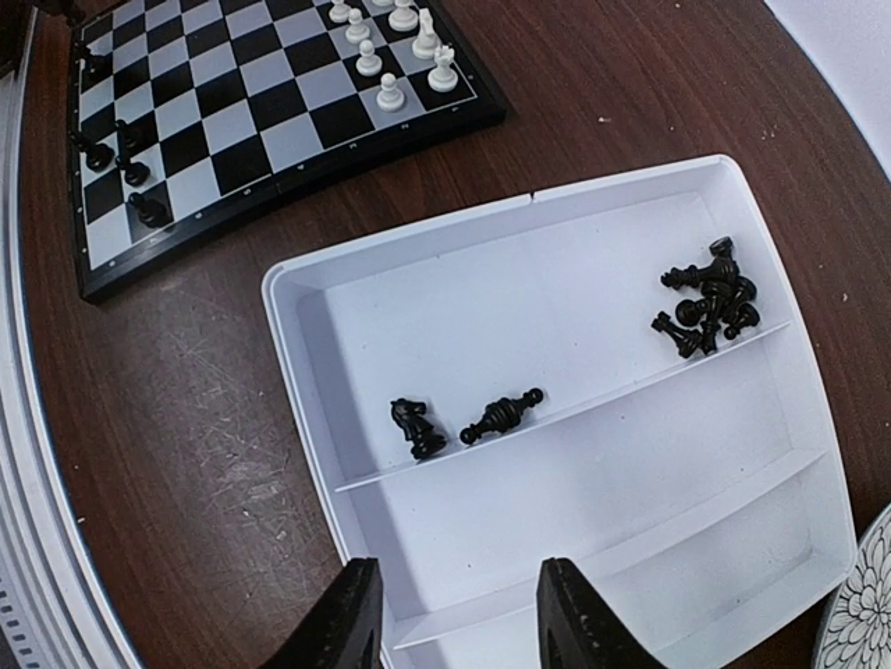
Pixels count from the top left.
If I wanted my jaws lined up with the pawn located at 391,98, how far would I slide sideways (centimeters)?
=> Left 3.7cm.
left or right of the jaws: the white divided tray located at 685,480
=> Right.
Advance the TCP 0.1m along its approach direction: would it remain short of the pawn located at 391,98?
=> Yes.
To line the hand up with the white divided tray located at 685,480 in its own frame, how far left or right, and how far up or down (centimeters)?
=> Right 12.8cm, down 8.2cm.
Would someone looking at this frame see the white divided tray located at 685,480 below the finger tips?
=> No.
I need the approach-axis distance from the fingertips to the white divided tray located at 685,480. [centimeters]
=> 11.8cm.
